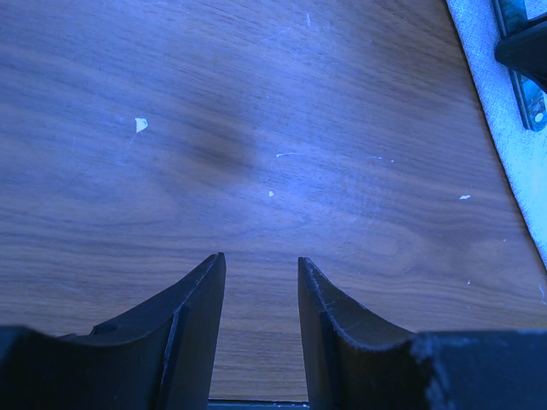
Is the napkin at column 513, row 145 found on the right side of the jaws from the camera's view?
Yes
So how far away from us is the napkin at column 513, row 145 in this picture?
~23.9 cm
